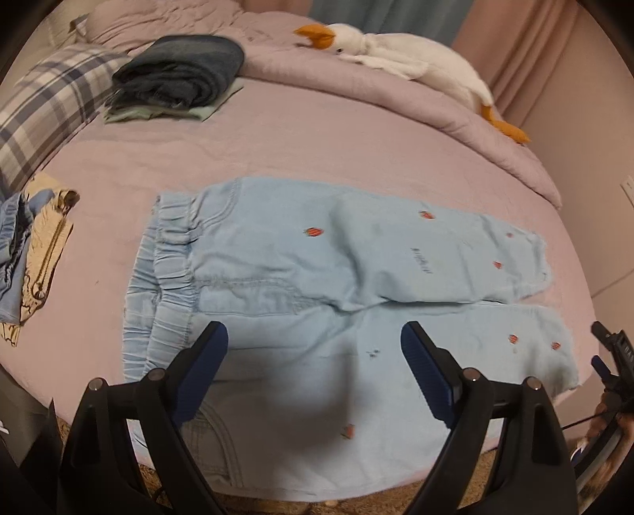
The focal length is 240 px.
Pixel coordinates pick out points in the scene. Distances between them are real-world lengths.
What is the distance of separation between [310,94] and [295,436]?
0.582 meters

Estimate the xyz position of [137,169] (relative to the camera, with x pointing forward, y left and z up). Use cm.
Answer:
(23.7, 23.3, 11.6)

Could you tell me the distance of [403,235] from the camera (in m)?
0.245

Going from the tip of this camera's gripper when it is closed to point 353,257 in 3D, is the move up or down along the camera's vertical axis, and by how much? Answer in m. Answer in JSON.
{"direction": "up", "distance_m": 0.036}

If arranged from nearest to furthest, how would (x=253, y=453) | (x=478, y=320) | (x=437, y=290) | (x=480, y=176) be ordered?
(x=253, y=453) < (x=437, y=290) < (x=478, y=320) < (x=480, y=176)

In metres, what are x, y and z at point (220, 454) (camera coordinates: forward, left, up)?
(0.121, 0.069, -0.139)

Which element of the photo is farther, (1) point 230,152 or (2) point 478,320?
(1) point 230,152

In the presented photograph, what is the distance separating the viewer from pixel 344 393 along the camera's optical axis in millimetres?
168

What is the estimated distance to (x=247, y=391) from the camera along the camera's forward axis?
0.151 m

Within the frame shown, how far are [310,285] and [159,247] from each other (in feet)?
0.419

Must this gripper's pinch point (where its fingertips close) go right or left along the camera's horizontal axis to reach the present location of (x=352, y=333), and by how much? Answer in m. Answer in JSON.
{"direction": "right", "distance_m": 0.030}

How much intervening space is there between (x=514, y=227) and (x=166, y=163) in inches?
25.12

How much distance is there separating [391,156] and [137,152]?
1.331ft

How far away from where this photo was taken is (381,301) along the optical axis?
20.7cm

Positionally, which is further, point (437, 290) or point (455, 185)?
point (455, 185)

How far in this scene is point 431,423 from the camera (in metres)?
0.169

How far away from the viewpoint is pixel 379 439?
0.155 metres

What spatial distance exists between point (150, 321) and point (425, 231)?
28.9cm

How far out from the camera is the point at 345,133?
0.383 meters

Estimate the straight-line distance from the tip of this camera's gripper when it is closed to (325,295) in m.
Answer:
0.064

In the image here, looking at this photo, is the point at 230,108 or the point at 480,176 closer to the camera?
the point at 230,108

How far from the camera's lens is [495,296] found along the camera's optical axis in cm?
25.5

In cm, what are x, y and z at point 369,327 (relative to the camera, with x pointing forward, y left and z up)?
(20.9, -4.7, -6.1)

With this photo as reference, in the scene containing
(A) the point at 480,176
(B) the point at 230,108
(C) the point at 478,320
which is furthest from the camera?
(A) the point at 480,176

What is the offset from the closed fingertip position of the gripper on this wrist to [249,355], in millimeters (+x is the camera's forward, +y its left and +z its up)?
(35, 50, -36)

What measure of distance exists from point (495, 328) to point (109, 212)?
0.490 meters

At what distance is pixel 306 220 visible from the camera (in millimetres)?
248
